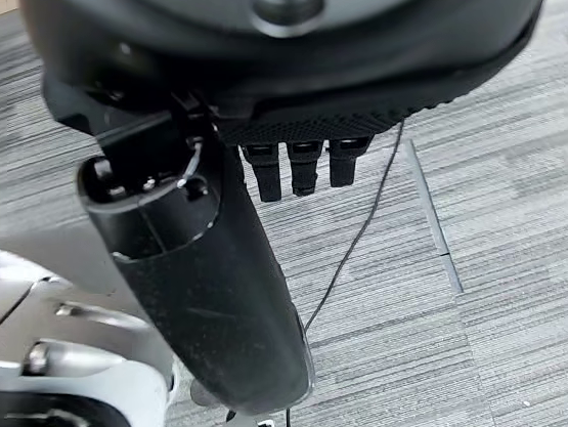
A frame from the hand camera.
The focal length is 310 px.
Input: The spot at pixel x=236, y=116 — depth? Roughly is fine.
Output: It's about 64 mm away.
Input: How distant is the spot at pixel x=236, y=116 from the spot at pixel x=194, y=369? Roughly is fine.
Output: Estimated: 69 mm.
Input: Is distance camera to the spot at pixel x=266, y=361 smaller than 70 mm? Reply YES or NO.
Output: NO.
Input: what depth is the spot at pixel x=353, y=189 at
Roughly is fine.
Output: Roughly 559 mm from the viewpoint.
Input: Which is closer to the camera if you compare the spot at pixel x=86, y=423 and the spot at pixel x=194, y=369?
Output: The spot at pixel x=194, y=369 is closer to the camera.
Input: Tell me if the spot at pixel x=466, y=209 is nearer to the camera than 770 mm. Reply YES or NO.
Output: YES.
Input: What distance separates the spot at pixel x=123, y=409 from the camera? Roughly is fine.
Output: It's 160 mm away.
